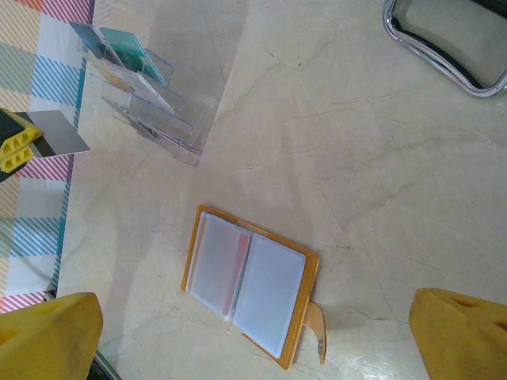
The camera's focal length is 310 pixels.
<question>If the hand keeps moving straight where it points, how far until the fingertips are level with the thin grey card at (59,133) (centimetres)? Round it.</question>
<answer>27</answer>
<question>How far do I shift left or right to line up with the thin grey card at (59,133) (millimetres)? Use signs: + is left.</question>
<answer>217</answer>
